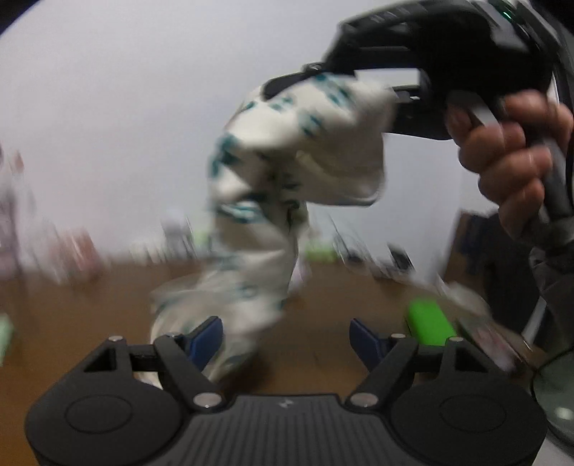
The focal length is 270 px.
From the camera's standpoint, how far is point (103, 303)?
423 millimetres

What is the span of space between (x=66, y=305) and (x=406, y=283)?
2.437 feet

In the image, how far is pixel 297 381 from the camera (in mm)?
285

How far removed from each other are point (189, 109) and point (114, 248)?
48.7 centimetres

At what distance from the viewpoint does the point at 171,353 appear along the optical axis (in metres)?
0.08

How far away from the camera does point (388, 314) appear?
17.69 inches

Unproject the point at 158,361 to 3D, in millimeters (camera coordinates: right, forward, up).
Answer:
(-47, 83, -39)

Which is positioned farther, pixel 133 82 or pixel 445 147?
pixel 445 147

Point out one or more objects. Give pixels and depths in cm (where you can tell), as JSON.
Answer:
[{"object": "wooden table", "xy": [340, 298], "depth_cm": 51.5}, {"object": "garment", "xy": [287, 172]}]

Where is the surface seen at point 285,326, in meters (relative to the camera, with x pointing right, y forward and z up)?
(-0.005, 0.406, -0.113)

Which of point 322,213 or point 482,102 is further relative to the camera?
point 322,213

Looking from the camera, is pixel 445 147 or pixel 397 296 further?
pixel 445 147

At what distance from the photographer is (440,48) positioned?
0.09 metres

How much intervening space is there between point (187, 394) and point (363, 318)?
0.41m

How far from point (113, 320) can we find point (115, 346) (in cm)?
37.8

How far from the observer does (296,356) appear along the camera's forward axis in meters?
0.33

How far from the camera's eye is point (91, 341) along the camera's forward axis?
304 mm

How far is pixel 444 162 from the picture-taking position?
888mm
